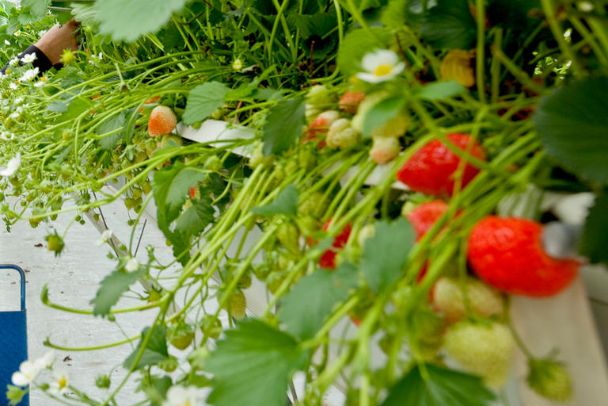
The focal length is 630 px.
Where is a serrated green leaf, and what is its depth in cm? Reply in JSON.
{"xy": [316, 300], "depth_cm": 30.5}
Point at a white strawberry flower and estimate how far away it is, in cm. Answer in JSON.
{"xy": [380, 66], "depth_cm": 32.6}
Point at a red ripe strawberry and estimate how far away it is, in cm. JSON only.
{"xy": [517, 258], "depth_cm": 28.5}
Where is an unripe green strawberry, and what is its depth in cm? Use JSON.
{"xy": [481, 350], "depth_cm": 27.0}
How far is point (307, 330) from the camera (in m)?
0.300
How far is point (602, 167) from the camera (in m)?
0.279
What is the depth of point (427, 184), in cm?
34.3
